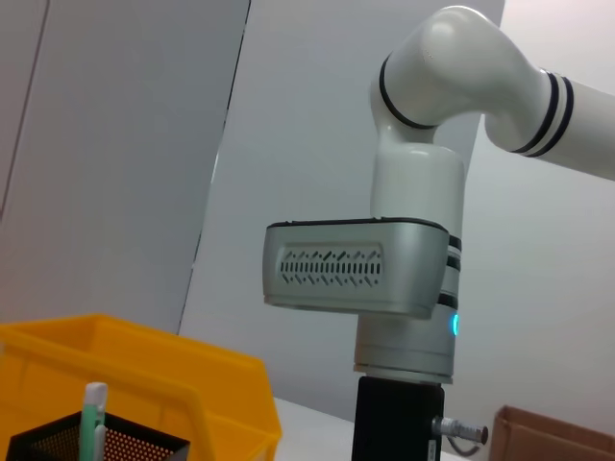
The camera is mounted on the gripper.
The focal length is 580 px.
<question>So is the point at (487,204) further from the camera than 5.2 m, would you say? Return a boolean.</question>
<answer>False</answer>
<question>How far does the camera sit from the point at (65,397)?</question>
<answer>The point at (65,397) appears at a camera distance of 0.45 m.</answer>
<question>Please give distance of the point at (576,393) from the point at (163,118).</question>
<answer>The distance from the point at (576,393) to the point at (163,118) is 2.36 m.</answer>
